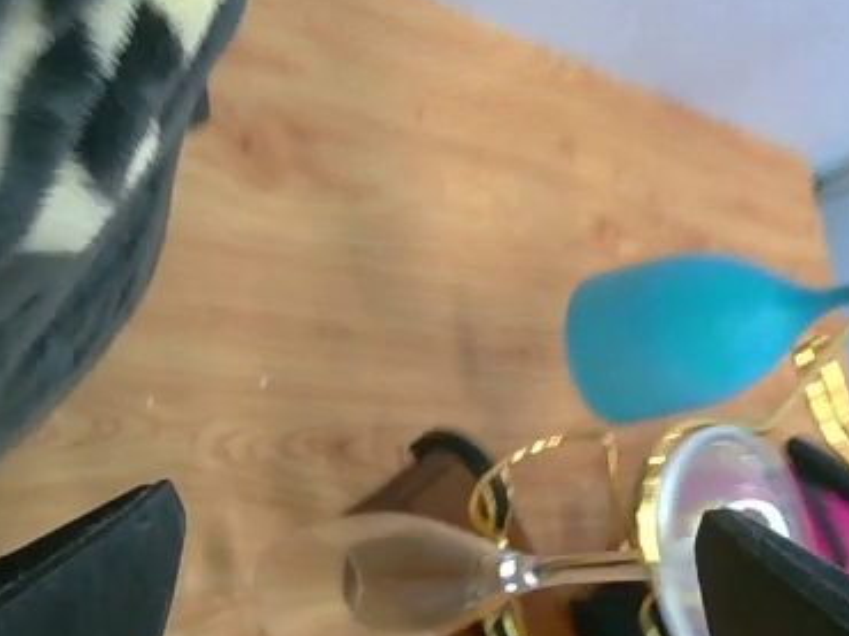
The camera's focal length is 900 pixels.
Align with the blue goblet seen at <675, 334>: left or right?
Right
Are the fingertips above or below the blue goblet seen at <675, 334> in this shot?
Below
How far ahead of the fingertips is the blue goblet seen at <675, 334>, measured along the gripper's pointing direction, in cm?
21.3 cm
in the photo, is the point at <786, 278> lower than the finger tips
No
